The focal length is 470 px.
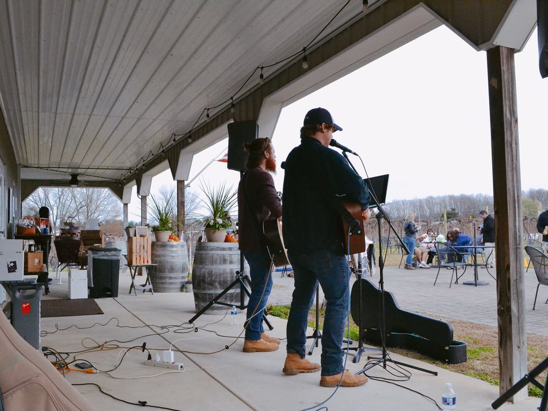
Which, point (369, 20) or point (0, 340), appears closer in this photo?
point (0, 340)

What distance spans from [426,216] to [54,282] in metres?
11.2

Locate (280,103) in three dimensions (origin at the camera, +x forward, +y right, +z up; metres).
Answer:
(6.18, 0.09, 1.33)

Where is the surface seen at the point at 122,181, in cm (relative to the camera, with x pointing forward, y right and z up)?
(1623, -519, 82)

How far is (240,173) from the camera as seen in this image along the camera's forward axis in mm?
5461

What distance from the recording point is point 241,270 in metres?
4.87

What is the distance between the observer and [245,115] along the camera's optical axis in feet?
21.9

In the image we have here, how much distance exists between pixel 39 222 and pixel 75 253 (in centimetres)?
87

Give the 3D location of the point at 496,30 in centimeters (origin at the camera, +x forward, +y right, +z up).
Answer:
(268, 126, 99)

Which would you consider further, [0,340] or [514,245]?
[514,245]

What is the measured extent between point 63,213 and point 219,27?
2268cm

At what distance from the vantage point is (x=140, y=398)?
8.24ft

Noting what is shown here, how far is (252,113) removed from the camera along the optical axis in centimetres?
640

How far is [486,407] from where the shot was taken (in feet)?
7.76

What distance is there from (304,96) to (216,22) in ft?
5.72

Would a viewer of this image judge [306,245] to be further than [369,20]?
No

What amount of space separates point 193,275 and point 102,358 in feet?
6.02

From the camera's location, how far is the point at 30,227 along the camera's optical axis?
7.46 metres

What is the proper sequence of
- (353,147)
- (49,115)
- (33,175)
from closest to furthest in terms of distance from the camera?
(353,147)
(49,115)
(33,175)

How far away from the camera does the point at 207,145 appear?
29.9ft

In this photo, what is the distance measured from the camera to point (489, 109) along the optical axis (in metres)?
2.63

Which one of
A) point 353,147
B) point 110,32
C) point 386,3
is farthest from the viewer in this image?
point 110,32

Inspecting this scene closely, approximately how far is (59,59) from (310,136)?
3.96 m
